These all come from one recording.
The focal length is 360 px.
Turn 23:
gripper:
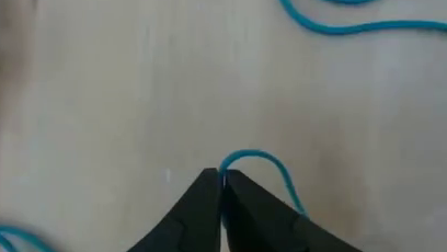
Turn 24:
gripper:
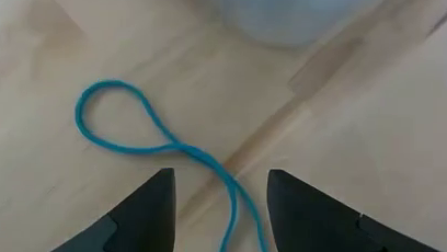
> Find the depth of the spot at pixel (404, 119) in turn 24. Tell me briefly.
Looks like 0.138 m.
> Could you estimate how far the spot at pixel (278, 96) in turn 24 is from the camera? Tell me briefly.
I'd estimate 0.141 m.
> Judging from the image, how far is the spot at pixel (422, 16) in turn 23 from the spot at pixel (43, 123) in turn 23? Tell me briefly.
Around 0.147 m.
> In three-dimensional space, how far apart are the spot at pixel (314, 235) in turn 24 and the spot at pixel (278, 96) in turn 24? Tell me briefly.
Around 0.073 m, point to point.
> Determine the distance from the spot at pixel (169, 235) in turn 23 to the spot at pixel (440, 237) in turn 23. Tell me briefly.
It comes to 0.107 m.
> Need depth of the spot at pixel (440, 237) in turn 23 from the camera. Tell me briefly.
It's roughly 0.129 m from the lens.
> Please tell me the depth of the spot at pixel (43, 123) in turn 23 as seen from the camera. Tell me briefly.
Maybe 0.138 m.
